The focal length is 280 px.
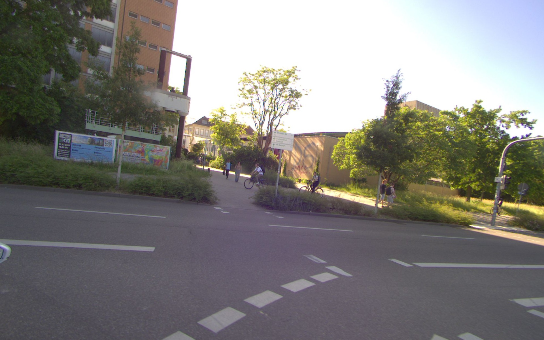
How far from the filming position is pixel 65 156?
17.9 m

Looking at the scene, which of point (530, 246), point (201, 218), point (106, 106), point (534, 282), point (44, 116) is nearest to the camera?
point (534, 282)

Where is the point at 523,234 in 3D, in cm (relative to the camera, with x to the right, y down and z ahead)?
(1401, 309, 1567)

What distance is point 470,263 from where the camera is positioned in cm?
693

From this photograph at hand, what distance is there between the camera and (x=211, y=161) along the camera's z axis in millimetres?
51672

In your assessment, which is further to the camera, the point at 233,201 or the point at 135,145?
the point at 135,145

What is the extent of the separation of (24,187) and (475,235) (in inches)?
712

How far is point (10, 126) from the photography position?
2305 cm

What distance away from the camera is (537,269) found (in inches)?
282

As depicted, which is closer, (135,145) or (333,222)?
(333,222)

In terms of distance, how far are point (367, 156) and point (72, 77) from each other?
25.1 m

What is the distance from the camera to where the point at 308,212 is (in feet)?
40.9

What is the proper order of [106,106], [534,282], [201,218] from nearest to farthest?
[534,282] < [201,218] < [106,106]

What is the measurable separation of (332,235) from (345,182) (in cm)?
2754

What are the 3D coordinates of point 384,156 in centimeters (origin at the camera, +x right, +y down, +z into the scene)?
(529, -95, 1333)

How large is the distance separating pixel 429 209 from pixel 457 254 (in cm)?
867

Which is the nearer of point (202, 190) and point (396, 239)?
point (396, 239)

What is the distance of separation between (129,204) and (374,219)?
10.6 meters

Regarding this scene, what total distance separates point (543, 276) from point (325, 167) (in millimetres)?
26571

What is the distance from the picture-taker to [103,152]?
60.6 ft

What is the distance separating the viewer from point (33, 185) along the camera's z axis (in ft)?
31.6

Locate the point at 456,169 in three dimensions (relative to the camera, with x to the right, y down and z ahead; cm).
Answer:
(1318, -56, 2009)

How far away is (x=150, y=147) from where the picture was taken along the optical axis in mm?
19898
